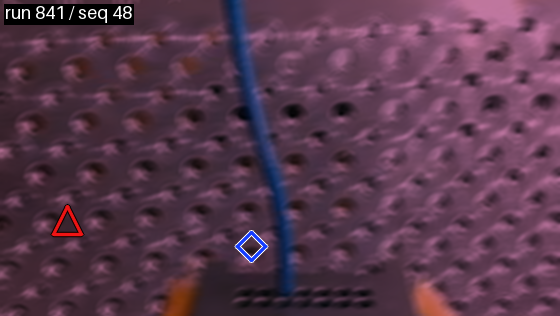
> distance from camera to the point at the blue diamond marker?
10.6 inches
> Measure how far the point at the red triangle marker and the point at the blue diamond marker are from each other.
3.0 inches
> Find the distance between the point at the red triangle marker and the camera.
10.3 inches
